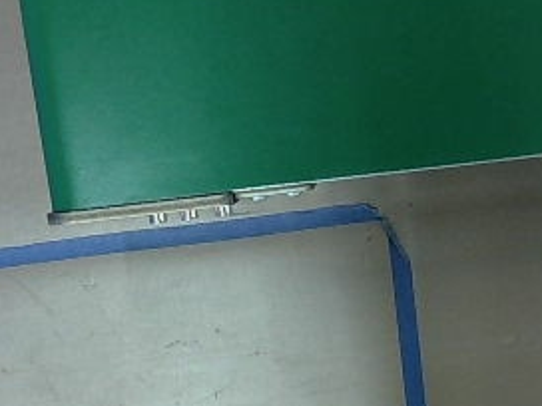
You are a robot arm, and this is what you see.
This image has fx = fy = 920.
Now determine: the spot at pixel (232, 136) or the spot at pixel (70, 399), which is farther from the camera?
spot at pixel (70, 399)
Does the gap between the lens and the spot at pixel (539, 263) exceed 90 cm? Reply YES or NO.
NO
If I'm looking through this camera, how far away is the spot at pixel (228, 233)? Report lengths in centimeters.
46.5
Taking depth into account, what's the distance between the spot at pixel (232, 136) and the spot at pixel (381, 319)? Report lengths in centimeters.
13.4
